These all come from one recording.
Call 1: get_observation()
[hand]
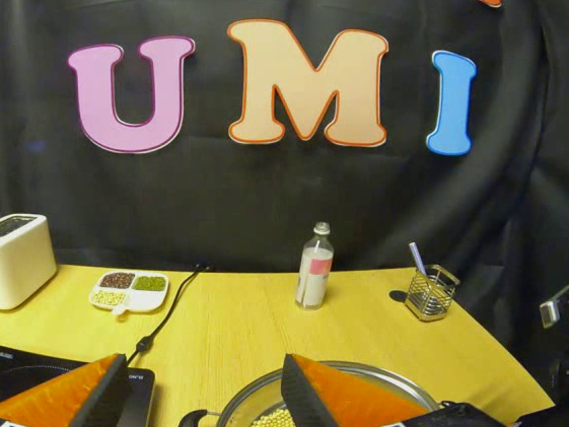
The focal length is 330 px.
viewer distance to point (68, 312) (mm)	482
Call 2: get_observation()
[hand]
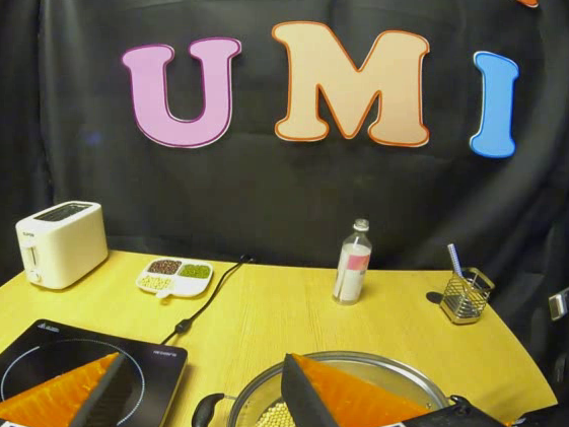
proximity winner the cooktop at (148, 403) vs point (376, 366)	cooktop at (148, 403)
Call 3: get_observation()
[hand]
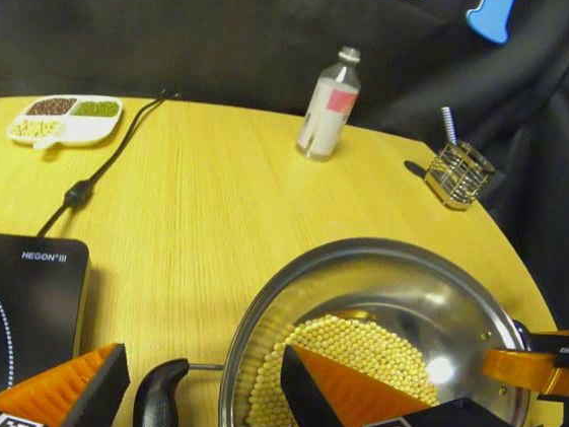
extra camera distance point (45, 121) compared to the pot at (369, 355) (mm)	124
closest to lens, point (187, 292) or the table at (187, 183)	point (187, 292)
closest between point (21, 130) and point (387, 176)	point (21, 130)
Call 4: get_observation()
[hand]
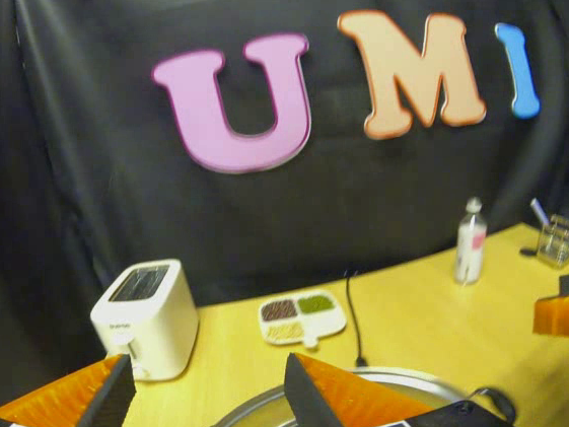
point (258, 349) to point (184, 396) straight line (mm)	159
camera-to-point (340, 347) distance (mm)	500
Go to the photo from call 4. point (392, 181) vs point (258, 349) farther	point (392, 181)
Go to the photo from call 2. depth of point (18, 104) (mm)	601
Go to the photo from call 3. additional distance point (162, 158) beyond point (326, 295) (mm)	140
